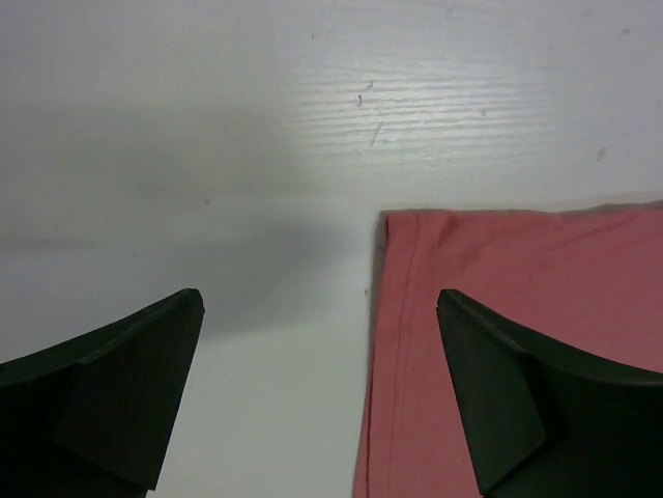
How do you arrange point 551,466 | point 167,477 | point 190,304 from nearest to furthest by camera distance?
point 551,466 < point 190,304 < point 167,477

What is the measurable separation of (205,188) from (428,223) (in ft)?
0.350

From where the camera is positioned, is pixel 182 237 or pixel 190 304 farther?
pixel 182 237

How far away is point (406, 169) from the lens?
0.623ft

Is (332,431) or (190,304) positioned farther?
(332,431)

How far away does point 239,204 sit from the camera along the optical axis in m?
0.178

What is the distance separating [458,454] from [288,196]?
216 mm

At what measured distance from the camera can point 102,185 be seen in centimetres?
16.4

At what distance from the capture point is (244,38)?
0.157 m

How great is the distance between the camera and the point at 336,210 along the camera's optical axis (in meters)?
0.189

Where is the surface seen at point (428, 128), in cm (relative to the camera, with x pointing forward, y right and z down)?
(18.5, 4.3, -5.9)

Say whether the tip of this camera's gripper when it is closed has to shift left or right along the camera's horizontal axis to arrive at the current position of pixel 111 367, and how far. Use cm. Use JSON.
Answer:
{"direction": "left", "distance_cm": 4.5}

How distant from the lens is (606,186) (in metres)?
0.221

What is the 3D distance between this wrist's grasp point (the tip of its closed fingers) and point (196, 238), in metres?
0.068

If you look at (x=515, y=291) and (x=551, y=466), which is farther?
(x=515, y=291)

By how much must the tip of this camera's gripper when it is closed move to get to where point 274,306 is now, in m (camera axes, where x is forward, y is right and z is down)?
(0.050, -0.025, 0.009)

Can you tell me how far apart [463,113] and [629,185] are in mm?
116

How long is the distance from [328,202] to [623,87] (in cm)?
16.3

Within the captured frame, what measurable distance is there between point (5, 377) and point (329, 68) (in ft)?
0.494

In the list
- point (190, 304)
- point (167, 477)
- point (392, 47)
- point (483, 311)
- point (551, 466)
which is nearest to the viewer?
point (551, 466)

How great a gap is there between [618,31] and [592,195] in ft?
0.264

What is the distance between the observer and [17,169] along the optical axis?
0.507ft

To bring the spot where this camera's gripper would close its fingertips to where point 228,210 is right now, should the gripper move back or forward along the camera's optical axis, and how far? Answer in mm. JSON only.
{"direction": "forward", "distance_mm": 28}

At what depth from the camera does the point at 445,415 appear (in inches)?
10.07

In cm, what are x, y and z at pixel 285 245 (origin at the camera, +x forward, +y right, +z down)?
(18.9, -2.4, -0.5)

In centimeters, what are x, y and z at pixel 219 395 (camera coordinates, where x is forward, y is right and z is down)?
(21.0, -6.1, 7.4)

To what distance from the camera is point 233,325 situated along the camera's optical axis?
0.198 metres
